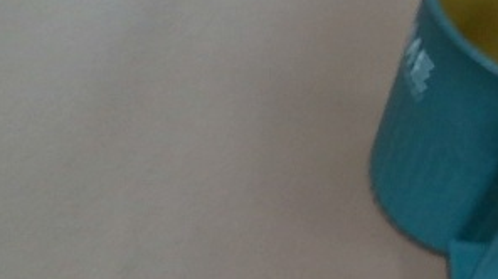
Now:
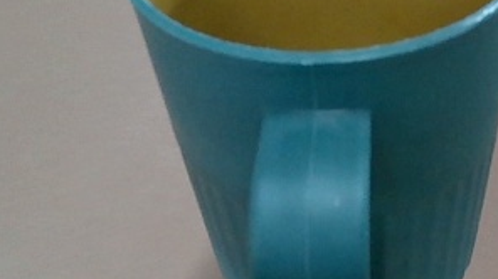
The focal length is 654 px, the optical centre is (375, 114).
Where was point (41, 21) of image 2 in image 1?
out of view
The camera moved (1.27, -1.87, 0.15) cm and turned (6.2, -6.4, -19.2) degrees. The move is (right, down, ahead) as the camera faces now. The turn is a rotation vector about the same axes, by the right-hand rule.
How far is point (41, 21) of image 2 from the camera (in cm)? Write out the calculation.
Same point in image 1: out of view, so can't triangulate
Depth ≈ 29.2 cm
